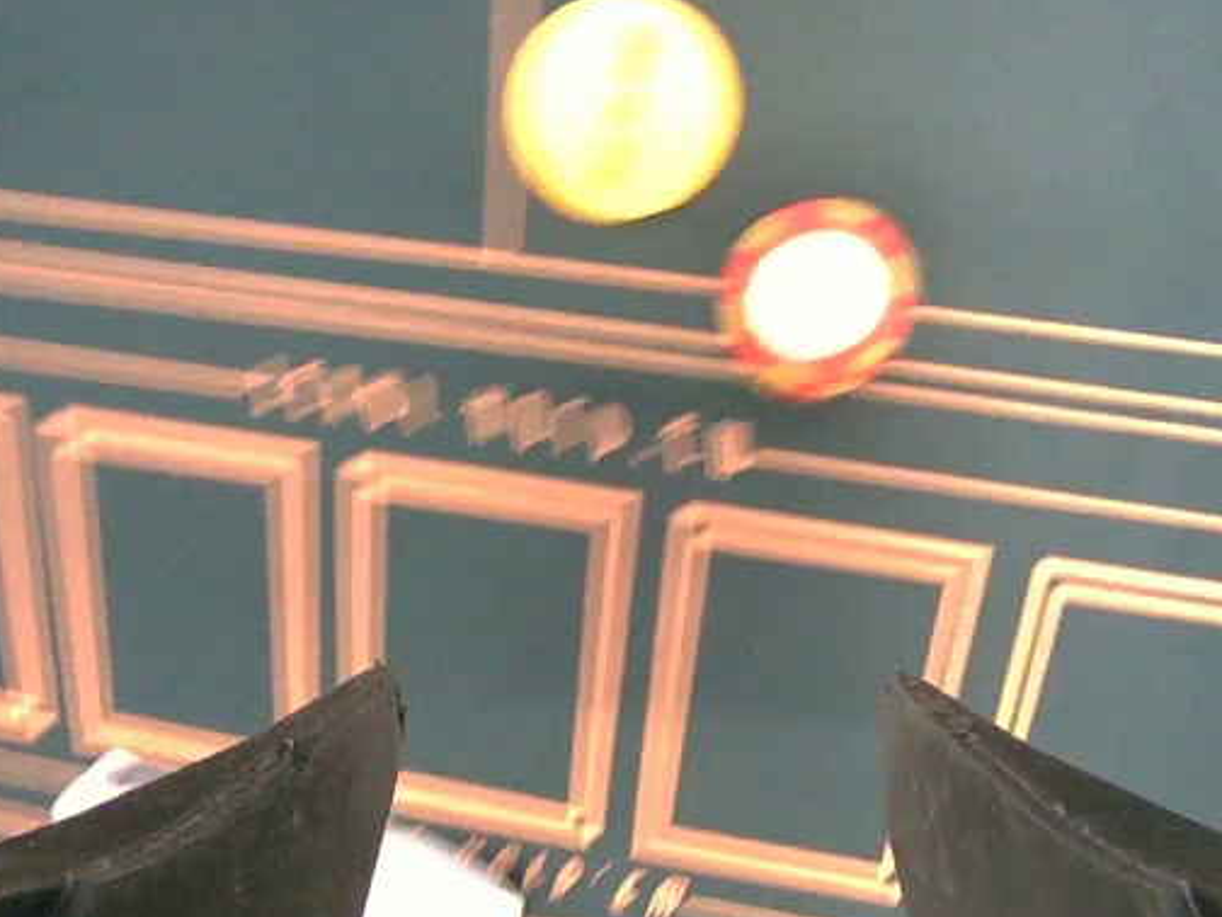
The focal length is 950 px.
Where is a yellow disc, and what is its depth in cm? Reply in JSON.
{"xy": [624, 95], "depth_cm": 21.5}
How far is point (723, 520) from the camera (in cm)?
24.7
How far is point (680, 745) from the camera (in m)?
0.271
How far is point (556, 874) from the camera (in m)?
0.292
